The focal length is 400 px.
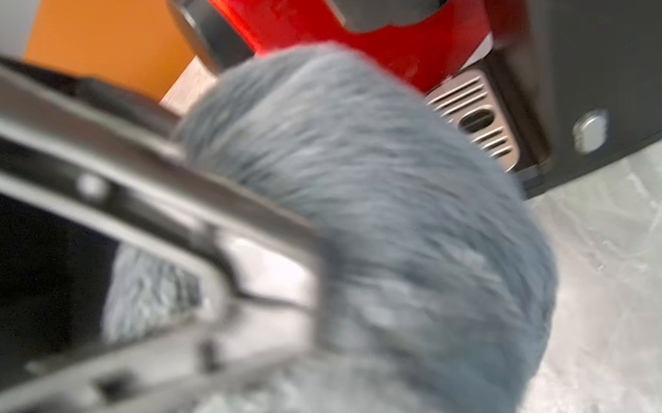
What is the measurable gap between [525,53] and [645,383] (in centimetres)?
18.0

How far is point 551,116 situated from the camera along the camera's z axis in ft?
0.749

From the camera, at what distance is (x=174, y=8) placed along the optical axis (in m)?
0.267

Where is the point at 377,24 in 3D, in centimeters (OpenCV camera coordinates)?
(2.4, -8.5, 19.8)

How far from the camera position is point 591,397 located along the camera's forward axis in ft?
0.694

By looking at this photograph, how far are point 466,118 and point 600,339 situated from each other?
17.4 centimetres

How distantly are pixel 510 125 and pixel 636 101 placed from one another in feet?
0.269

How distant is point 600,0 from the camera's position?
16.8 cm

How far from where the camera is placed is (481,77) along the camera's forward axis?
32.4 centimetres

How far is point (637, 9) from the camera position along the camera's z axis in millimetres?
175

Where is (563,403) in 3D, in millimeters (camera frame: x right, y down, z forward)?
(132, 103, 218)

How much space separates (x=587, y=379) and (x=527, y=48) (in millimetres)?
176

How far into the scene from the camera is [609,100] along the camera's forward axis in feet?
0.717

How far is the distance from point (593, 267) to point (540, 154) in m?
0.077

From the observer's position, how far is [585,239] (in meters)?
0.246

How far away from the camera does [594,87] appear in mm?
209

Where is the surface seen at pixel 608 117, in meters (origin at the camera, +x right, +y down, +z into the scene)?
(0.170, -0.051, 0.229)
